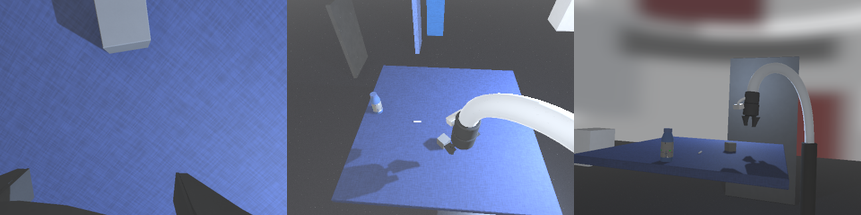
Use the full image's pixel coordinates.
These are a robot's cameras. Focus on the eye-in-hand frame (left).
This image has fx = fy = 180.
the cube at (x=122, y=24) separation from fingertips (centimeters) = 12.3
